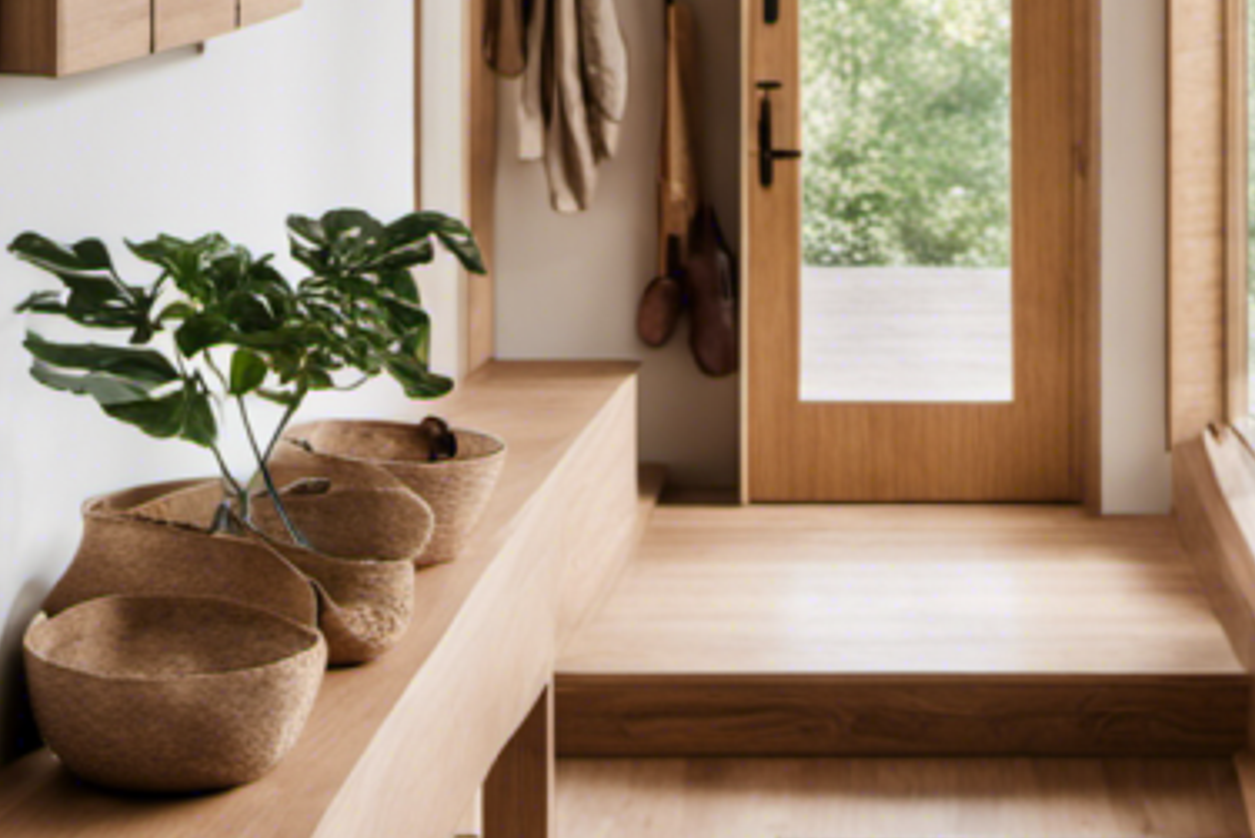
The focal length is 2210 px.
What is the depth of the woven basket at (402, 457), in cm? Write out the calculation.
Edges: (274, 461), (503, 461)
Actual size ≈ 25.7 cm
Size in pixels = 503 - 274 = 229 px
Depth = focal length × actual size / size in pixels = 2210 × 25.7 / 229 = 248.0 cm
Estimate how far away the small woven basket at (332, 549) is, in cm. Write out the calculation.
Edges: (346, 468), (346, 665)
Actual size ≈ 19.3 cm
Size in pixels = 665 - 468 = 197 px
Depth = focal length × actual size / size in pixels = 2210 × 19.3 / 197 = 216.5 cm
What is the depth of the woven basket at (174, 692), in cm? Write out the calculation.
Edges: (25, 671), (323, 679)
Actual size ≈ 24.1 cm
Size in pixels = √((323 - 25)² + (679 - 671)²) = 298 px
Depth = focal length × actual size / size in pixels = 2210 × 24.1 / 298 = 178.7 cm
